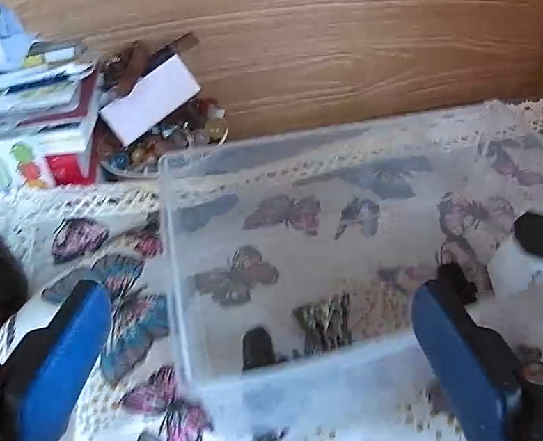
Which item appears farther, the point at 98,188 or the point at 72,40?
the point at 72,40

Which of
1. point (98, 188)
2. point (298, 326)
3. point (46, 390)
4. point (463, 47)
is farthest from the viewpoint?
point (463, 47)

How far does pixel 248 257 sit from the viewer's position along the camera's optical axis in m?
0.29

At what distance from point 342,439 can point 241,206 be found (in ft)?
0.62

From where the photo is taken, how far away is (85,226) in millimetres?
286

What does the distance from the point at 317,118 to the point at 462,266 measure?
22.3cm

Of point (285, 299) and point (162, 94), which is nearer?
point (285, 299)

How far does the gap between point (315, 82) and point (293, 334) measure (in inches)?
10.11

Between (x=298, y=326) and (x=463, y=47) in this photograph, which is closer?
(x=298, y=326)

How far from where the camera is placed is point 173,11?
0.32 meters

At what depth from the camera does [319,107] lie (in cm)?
41.6

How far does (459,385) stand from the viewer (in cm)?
8.3

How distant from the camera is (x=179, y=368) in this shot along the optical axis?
0.15m

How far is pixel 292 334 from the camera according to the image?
0.24 metres

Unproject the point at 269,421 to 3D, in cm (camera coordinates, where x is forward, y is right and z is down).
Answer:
(20.0, 0.0, 10.2)

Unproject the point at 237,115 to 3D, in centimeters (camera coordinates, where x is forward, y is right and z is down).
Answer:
(39.9, -3.3, -10.0)

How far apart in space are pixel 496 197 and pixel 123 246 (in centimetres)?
29.0

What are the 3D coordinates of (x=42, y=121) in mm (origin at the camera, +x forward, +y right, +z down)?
(242, -148, -61)

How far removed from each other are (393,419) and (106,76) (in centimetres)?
29.8

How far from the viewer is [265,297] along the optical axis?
0.26 meters

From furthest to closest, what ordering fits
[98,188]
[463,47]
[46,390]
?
[463,47] → [98,188] → [46,390]

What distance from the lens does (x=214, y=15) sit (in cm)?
33.3

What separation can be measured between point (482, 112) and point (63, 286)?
324 millimetres
